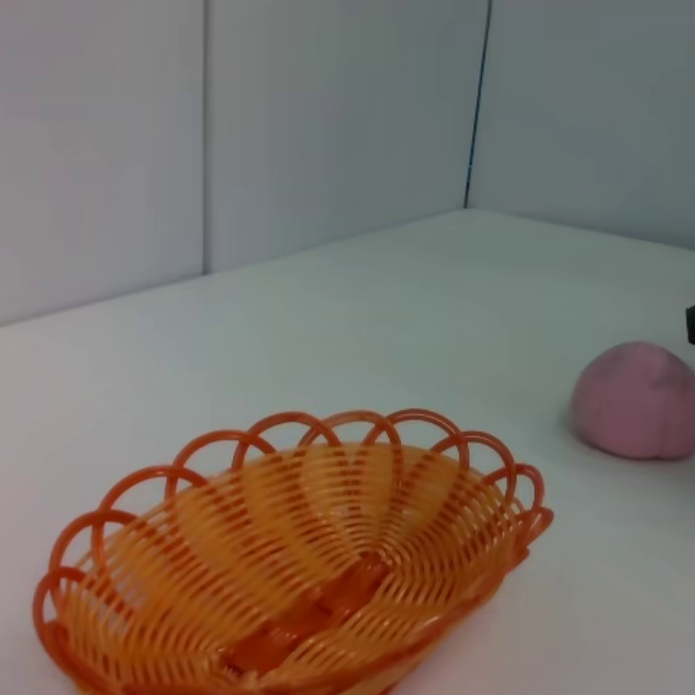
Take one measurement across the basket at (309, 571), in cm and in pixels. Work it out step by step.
Physical size ≈ 13.7 cm
Edge pixels: (52, 552), (527, 552)
Size in the image = 527 − 52 = 475 px
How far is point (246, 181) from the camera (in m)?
0.64
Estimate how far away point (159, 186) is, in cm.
57.5
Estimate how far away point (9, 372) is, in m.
0.46
